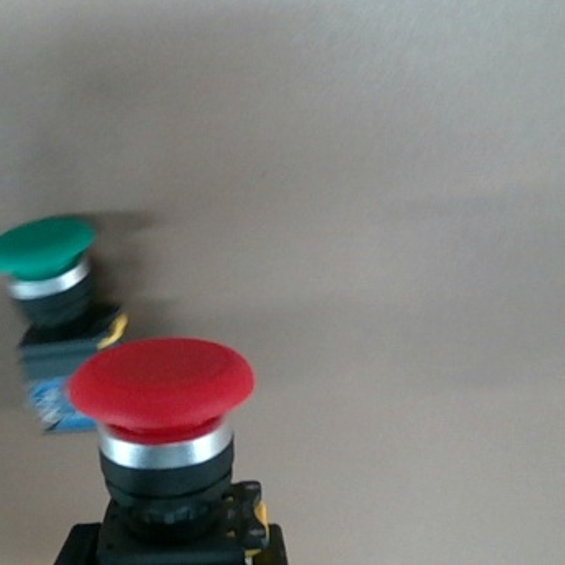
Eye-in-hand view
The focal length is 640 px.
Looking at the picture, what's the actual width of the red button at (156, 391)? The span of the red button at (156, 391) from edge to edge is 3.9 cm.
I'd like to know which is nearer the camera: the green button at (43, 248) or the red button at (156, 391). For the green button at (43, 248) versus the red button at (156, 391), closer to the camera is the red button.
